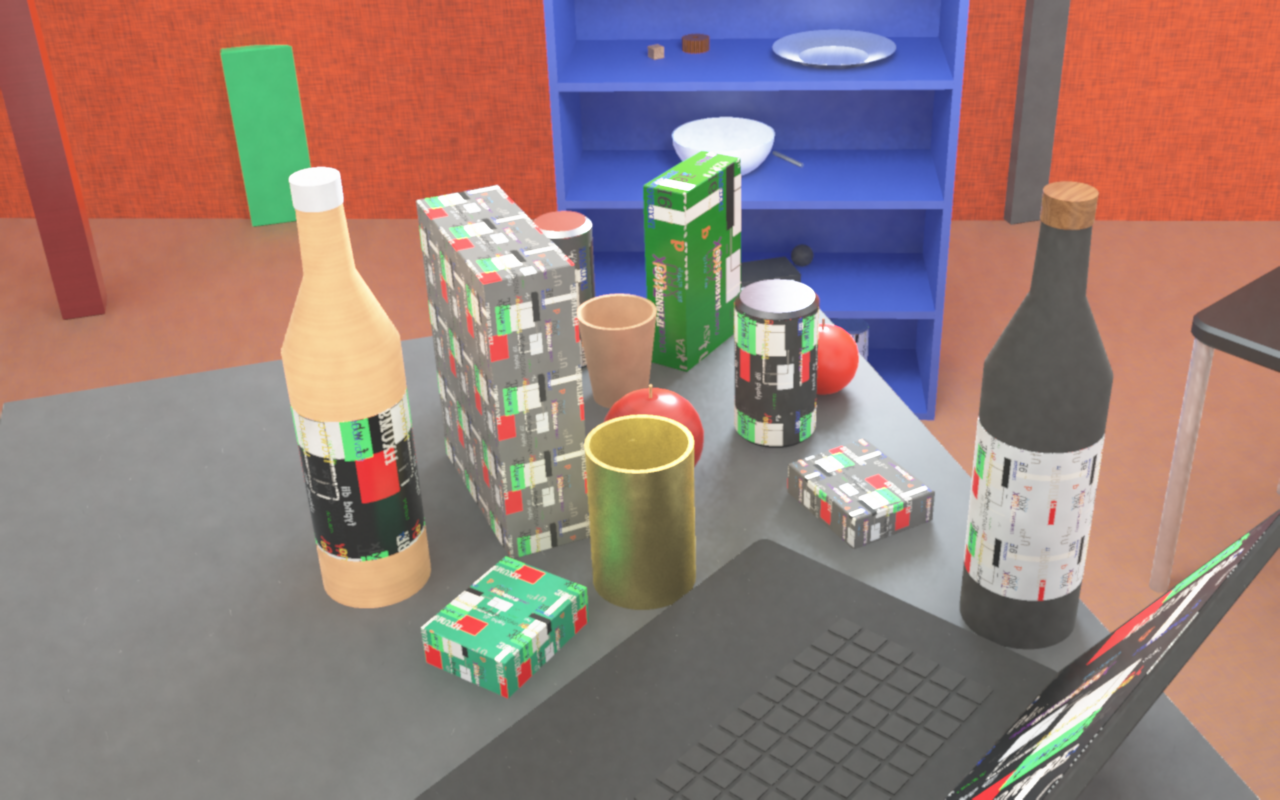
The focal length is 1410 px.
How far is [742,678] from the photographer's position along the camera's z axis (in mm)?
881

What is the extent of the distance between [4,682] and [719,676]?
0.466m

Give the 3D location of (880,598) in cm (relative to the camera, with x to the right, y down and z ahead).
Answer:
(16.1, 13.3, 94.5)

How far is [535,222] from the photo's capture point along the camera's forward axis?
3.969 ft

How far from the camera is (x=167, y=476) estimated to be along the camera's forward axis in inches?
44.43

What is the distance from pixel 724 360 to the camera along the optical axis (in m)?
1.265

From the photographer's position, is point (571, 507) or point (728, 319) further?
point (728, 319)

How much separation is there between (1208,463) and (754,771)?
1.901m

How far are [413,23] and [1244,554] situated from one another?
2894 millimetres

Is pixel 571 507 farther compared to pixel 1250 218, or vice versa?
pixel 1250 218

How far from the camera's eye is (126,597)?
39.11 inches

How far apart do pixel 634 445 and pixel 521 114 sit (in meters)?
2.527

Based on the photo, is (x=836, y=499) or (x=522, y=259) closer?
(x=522, y=259)

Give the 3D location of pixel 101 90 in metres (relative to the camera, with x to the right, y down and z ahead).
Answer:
(-1.315, -0.756, 3.444)

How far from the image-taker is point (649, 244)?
120.6 cm

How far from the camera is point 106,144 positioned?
138.40 inches

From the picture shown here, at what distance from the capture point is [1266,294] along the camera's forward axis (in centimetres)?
200.7
